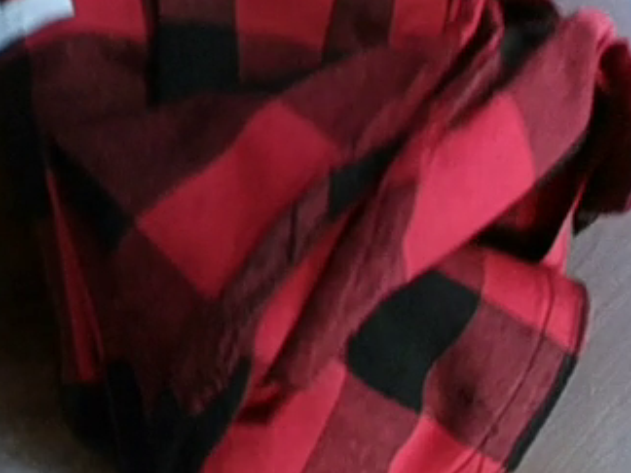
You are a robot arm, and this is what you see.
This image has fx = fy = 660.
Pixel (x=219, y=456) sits 11 cm from the camera.
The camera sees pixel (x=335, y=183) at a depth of 11 cm.
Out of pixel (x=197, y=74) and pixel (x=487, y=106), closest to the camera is pixel (x=487, y=106).
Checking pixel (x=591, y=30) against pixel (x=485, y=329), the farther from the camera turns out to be pixel (x=485, y=329).
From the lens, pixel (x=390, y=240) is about 11 cm away.
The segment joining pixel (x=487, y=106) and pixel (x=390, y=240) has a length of 4 cm.
